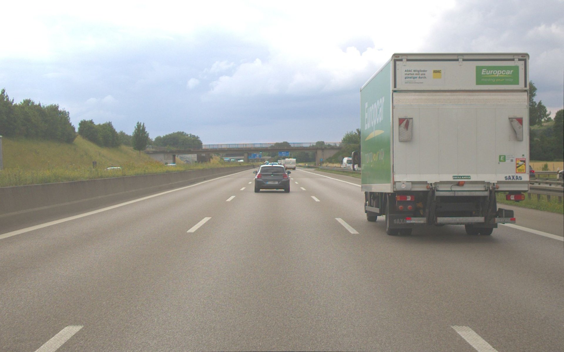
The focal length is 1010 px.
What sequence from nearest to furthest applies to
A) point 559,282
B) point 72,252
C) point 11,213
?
point 559,282 < point 72,252 < point 11,213

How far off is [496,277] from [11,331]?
6725 mm

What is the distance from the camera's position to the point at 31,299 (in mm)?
10996

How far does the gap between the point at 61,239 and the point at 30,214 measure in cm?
566

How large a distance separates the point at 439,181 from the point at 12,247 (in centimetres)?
747

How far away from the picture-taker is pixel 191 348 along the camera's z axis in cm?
822

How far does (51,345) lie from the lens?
8.24m

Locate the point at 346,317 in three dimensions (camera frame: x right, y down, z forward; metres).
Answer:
(0.65, 1.41, 9.85)

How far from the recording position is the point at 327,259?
50.9 ft

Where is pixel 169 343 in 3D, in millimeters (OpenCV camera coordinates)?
(-931, 1436, 8492)

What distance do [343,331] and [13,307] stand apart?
3674mm

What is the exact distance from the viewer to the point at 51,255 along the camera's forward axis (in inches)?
637

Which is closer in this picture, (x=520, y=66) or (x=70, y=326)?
(x=70, y=326)

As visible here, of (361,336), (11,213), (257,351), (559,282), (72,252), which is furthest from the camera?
(11,213)

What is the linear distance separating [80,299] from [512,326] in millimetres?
4702

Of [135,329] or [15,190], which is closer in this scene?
[135,329]

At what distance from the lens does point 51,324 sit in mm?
9360

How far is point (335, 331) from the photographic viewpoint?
9.00 metres

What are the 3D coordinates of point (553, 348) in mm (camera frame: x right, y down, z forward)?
(2220, 1424, 8173)

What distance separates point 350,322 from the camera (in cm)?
951

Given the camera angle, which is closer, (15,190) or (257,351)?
(257,351)

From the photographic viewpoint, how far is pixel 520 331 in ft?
29.5

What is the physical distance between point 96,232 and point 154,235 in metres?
1.66
